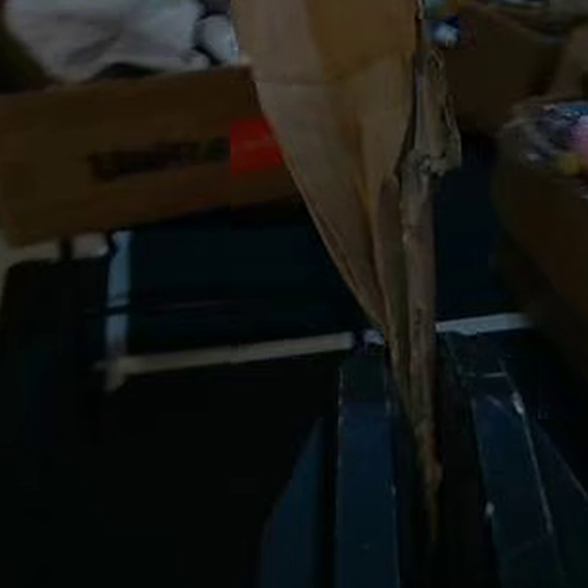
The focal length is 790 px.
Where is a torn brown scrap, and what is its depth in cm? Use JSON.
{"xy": [364, 93], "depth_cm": 10.4}
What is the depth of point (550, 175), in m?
1.118
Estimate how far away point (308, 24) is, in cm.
10.8
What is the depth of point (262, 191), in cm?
92.4
